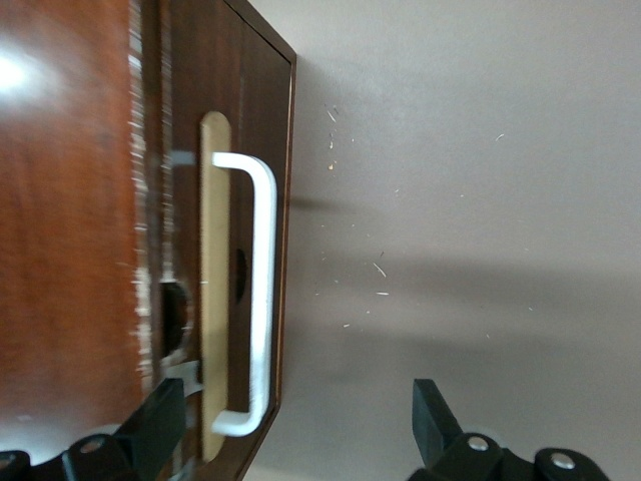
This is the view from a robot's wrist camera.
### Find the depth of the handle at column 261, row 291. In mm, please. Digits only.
205

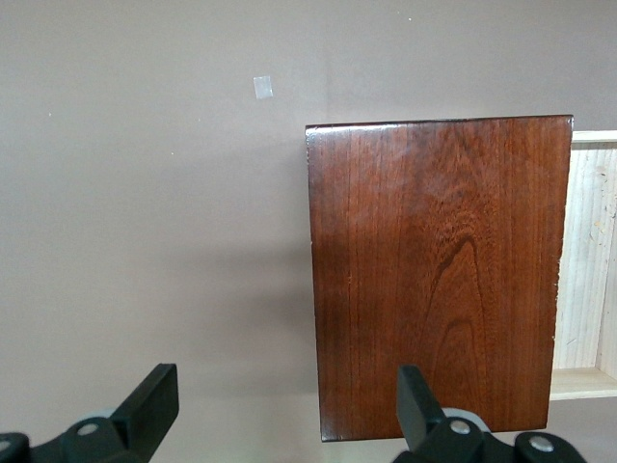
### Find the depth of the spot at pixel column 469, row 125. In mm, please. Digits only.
354

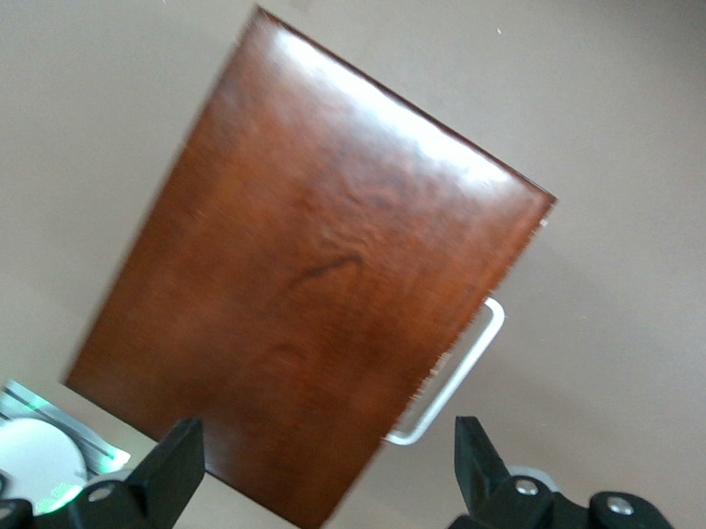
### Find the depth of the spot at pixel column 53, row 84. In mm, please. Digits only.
529

